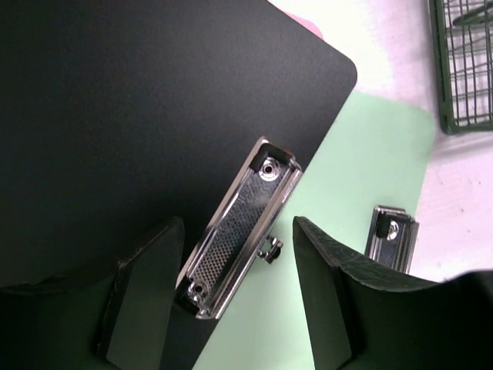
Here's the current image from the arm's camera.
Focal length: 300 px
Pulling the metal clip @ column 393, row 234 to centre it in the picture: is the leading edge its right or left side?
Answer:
left
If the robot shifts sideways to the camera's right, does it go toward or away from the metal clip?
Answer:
toward
